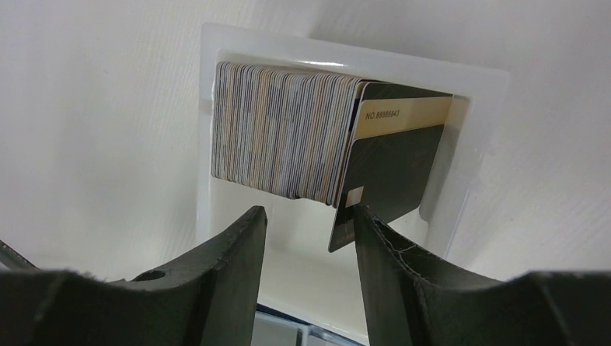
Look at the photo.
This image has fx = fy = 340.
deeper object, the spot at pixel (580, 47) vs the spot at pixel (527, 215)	spot at pixel (527, 215)
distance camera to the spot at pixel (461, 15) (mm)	172
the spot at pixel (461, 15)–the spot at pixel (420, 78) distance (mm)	37
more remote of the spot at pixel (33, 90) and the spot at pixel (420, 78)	spot at pixel (33, 90)
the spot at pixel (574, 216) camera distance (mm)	182
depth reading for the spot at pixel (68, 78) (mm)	281
